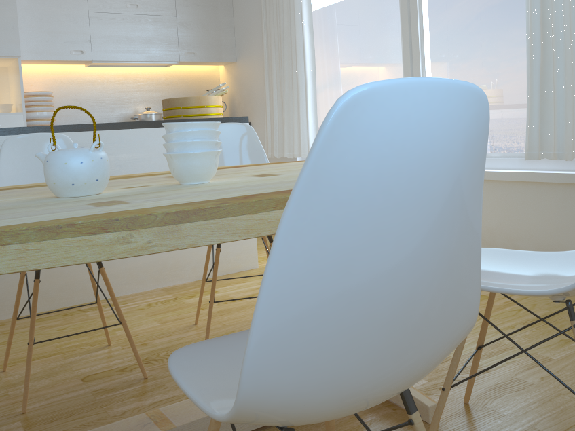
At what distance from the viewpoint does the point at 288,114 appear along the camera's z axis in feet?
16.2

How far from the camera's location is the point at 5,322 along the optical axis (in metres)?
2.98

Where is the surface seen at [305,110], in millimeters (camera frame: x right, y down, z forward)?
(143, -847, 4819)

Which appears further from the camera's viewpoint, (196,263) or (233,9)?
(233,9)

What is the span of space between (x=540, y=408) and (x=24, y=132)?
2570 mm

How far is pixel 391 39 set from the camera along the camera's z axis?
4107 mm

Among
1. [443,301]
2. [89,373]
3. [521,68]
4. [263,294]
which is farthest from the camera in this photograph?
[521,68]

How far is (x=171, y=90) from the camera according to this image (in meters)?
5.87

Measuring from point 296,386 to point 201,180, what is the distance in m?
0.84

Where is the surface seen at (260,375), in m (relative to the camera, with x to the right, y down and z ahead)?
(-0.03, 0.19, 0.74)

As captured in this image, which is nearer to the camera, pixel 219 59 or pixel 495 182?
pixel 495 182

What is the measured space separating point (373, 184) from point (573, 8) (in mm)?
2598

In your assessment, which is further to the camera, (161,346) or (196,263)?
(196,263)

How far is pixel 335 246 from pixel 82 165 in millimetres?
821

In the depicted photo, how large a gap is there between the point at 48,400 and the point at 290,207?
5.63 ft

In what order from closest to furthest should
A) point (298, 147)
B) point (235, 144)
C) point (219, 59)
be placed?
point (235, 144) < point (298, 147) < point (219, 59)

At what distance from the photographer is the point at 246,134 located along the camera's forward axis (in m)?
2.76

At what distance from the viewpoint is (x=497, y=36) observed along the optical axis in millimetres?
3387

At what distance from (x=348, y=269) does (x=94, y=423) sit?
1435 millimetres

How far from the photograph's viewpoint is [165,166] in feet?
11.2

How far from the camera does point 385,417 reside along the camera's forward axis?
5.89ft

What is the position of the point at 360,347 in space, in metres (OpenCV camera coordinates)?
(0.09, 0.17, 0.79)

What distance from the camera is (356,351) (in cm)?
79
